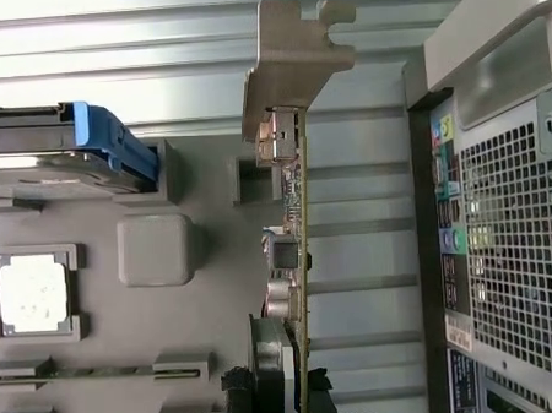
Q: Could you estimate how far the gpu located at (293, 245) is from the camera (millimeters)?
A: 145
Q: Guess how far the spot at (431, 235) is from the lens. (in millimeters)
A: 324
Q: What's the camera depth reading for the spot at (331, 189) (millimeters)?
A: 341
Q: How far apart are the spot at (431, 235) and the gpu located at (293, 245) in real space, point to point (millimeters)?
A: 204
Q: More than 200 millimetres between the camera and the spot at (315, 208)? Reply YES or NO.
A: YES.
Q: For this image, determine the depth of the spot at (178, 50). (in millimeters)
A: 343
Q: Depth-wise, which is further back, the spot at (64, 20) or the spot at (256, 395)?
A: spot at (64, 20)
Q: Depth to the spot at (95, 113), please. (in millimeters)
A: 175
